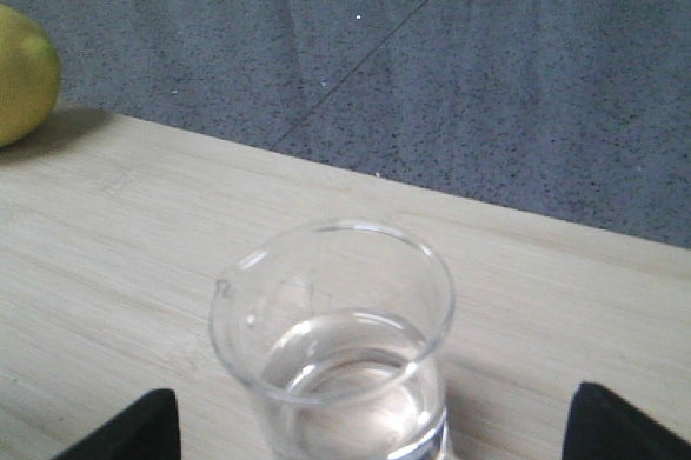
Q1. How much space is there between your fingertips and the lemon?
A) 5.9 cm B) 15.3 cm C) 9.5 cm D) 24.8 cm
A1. D) 24.8 cm

